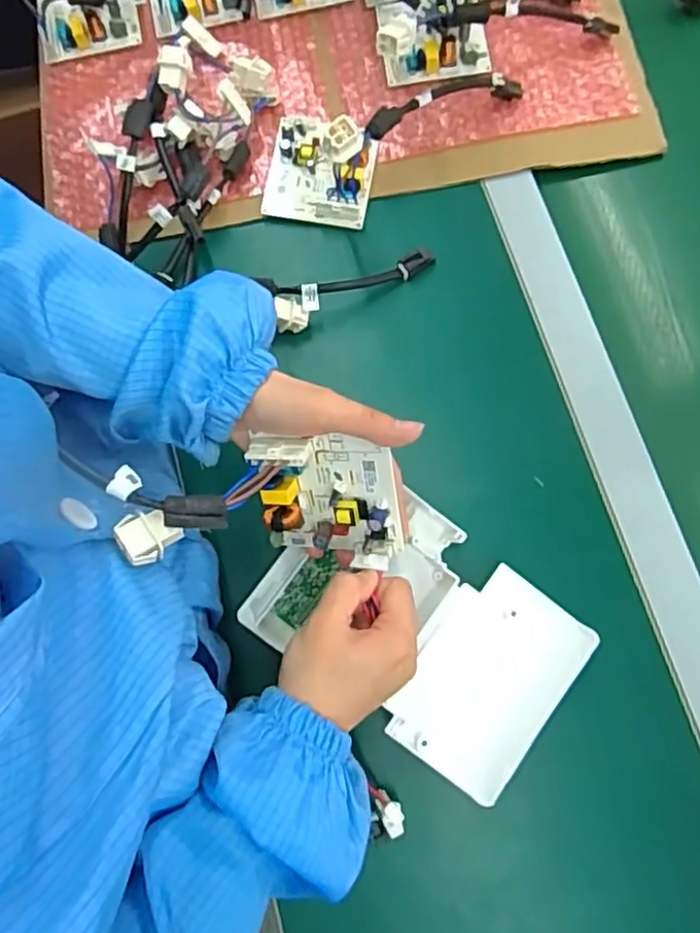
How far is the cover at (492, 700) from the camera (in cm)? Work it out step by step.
Opposite edges: (544, 595), (431, 768)
Actual size ≈ 13.3 cm
Size in pixels = √((544 − 431)² + (768 − 595)²) = 207 px
Focal length ≈ 670 px
Distance = focal length × actual size ÷ size in pixels = 670 × 13.3 ÷ 207 = 43.0 cm
